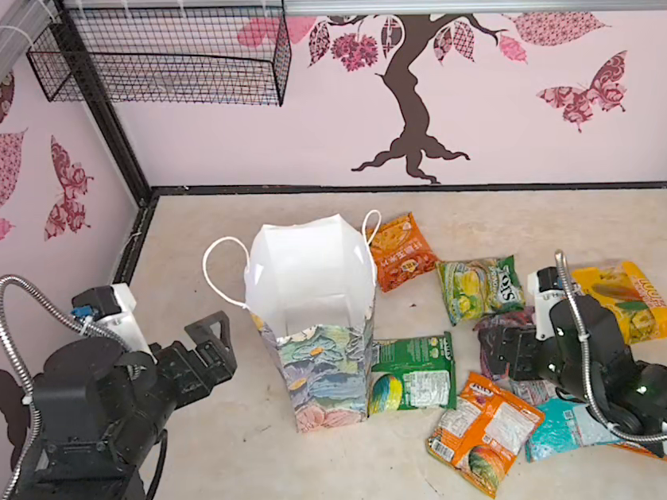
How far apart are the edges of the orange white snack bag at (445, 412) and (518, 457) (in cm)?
12.4
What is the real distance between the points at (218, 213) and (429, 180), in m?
0.453
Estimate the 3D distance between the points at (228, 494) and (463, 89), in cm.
80.6
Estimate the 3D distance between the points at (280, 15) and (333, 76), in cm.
18.1
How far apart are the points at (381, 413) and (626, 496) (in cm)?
37.9
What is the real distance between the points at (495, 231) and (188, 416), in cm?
65.6
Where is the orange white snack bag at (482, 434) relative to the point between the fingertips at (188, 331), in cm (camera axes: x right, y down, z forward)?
36.7, 18.5, 19.7
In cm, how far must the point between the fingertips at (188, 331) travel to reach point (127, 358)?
20.5
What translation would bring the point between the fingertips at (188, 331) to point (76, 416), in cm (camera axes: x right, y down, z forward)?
-0.2, 2.8, -23.1
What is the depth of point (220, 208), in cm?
120.8
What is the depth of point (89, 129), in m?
1.081
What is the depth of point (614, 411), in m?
0.595
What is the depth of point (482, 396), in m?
0.909
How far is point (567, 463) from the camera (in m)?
0.870
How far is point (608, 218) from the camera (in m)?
1.183
